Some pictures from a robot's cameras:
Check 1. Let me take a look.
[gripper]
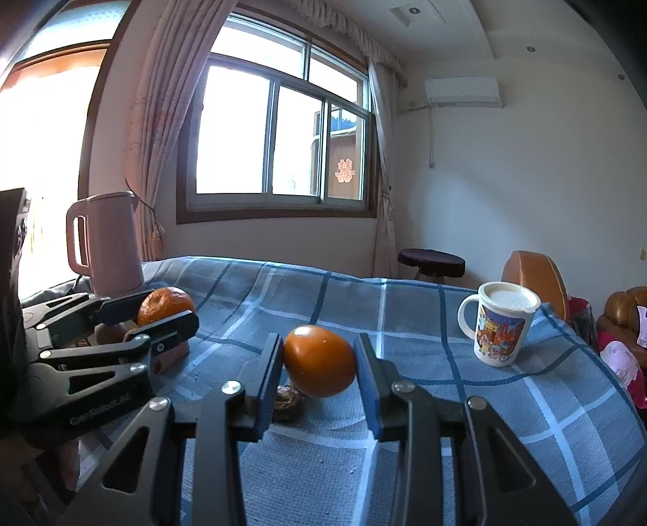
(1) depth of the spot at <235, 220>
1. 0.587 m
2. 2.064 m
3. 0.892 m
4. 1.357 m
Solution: 4
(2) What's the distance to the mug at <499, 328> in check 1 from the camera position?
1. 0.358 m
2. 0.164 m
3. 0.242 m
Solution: 3
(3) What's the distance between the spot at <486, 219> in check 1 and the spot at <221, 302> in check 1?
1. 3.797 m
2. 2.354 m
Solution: 2
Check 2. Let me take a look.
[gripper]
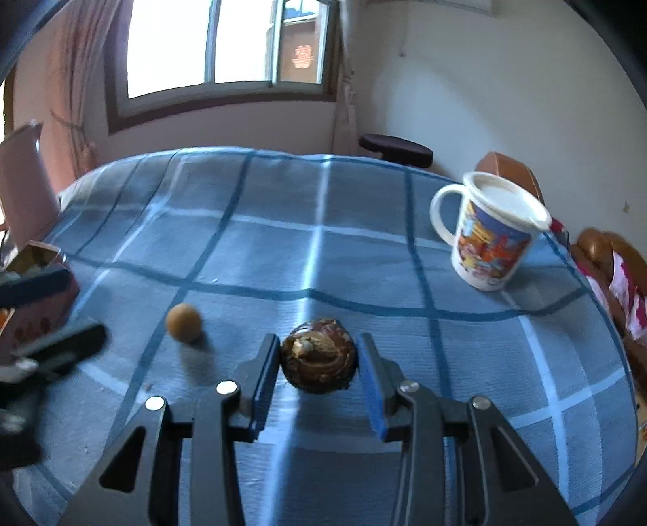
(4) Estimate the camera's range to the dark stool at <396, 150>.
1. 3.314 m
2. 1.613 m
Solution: 2
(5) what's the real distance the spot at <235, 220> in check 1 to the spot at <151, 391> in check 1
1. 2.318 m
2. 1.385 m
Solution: 2
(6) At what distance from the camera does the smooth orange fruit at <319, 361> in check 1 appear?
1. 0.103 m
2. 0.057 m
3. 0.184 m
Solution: 1
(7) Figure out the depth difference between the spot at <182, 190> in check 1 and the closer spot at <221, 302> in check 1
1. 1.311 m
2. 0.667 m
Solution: 2
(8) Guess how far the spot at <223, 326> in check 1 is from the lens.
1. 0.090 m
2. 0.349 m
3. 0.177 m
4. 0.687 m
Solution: 2
